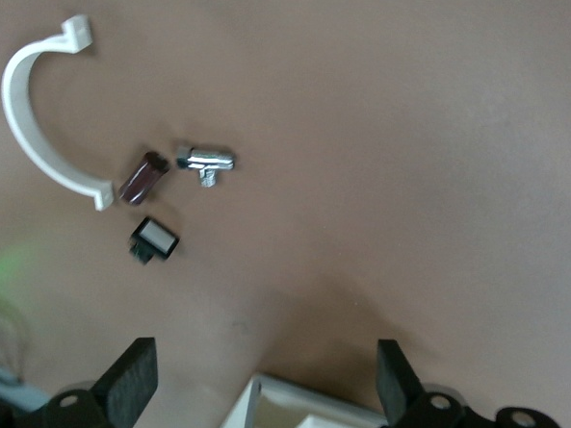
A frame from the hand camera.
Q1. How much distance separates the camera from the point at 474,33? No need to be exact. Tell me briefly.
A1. Close to 0.30 m.

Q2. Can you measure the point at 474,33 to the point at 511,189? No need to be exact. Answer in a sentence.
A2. I get 0.16 m.

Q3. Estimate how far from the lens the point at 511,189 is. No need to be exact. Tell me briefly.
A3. 0.37 m or so.

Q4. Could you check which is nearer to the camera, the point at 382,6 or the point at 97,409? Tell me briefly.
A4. The point at 97,409, I think.

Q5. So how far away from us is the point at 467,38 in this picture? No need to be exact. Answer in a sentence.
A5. The camera is 0.31 m from the point at 467,38.

